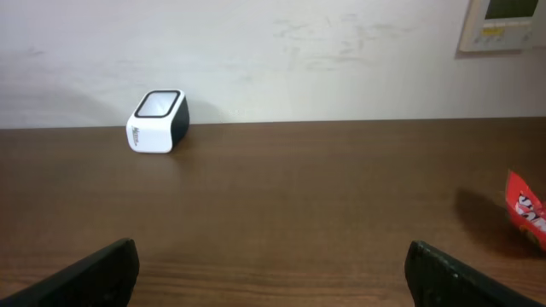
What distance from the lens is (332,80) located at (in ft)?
1.908

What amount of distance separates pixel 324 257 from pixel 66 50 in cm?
66.2

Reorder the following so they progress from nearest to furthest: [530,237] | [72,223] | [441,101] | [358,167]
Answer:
[530,237], [72,223], [358,167], [441,101]

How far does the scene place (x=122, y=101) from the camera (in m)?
0.635

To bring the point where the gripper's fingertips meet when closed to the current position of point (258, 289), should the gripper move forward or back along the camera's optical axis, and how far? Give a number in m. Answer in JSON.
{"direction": "forward", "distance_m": 0.179}

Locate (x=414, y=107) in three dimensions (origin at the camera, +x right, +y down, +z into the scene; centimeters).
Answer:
(31.1, -9.8, 59.6)

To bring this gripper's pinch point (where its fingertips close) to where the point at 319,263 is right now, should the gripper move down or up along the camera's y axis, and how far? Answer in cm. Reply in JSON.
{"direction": "down", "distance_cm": 8.5}

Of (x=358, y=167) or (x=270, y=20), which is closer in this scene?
(x=358, y=167)

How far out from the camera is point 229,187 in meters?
0.425

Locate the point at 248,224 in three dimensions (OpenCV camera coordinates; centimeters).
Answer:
(-2.8, 9.3, 35.5)

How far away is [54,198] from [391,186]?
0.513 m

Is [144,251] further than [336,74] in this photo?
No

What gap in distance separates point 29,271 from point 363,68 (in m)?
0.608

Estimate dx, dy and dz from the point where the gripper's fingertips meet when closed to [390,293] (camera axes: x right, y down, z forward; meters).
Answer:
(0.115, 0.100, 0.168)

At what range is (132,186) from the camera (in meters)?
0.441

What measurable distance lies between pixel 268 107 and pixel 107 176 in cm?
34.3

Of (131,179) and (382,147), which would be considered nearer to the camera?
(131,179)

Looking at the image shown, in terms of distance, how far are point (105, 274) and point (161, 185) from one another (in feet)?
1.261

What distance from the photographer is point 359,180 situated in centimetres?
42.3

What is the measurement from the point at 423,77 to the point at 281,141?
1.048 feet

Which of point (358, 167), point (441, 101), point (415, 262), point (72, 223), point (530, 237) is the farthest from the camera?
point (441, 101)

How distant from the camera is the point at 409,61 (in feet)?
1.805

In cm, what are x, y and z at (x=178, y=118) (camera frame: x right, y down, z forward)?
(-18.1, -6.6, 54.6)

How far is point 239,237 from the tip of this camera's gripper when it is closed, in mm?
254

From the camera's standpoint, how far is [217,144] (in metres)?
0.551

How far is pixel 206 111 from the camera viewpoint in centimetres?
63.5

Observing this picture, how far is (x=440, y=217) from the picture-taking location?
34.7cm
